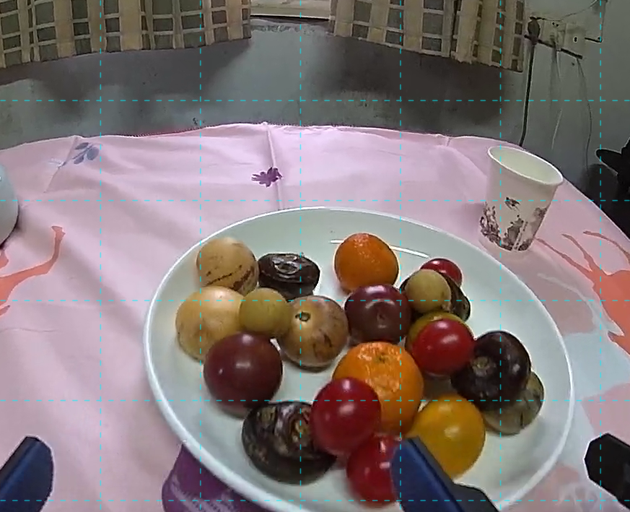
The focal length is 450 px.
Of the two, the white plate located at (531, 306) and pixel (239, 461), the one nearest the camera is pixel (239, 461).
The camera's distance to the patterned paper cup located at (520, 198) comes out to 34.4 cm.
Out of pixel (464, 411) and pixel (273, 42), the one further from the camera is pixel (273, 42).
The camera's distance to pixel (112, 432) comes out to 19.5 cm.
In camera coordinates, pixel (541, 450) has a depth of 18.9 cm.
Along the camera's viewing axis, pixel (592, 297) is 33.9 cm out.
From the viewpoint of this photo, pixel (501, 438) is 21.5 cm away.
